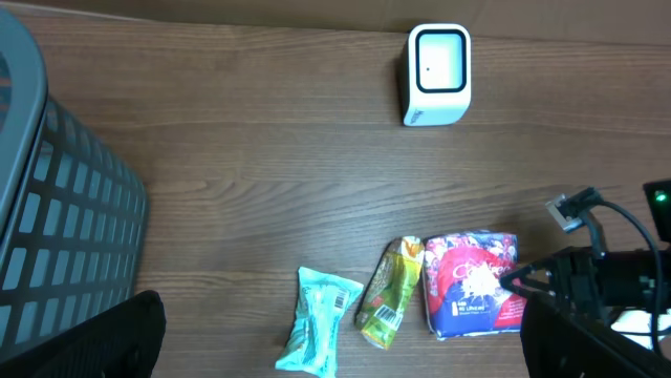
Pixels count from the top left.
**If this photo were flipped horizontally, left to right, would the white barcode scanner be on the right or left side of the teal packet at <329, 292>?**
left

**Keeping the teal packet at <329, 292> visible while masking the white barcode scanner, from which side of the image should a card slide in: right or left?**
right

